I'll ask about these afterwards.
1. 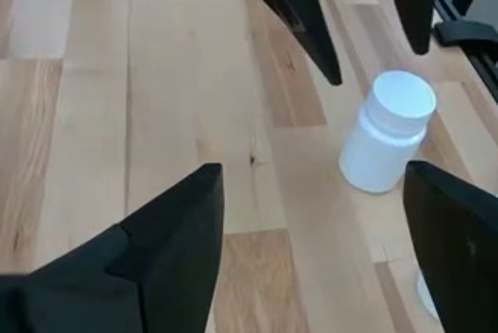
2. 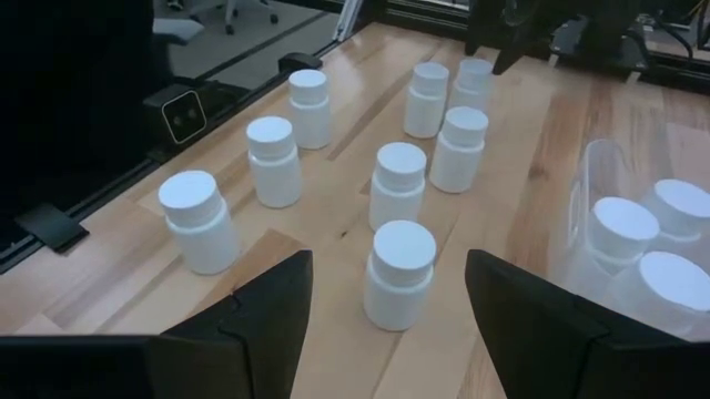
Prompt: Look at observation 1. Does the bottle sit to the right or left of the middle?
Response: right

